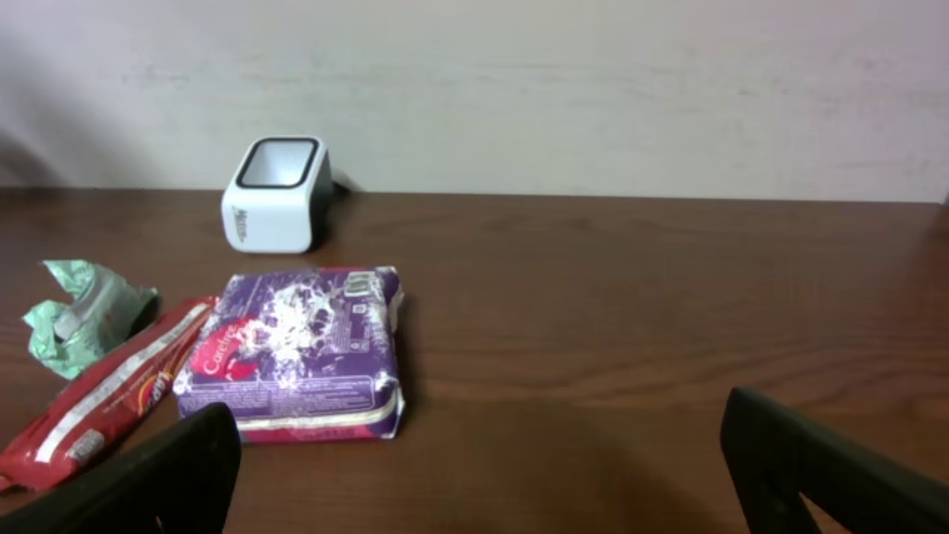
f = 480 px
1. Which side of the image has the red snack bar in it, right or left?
left
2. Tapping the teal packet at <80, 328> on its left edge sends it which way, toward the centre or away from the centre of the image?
toward the centre
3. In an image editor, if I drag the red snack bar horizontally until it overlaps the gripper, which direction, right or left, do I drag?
right
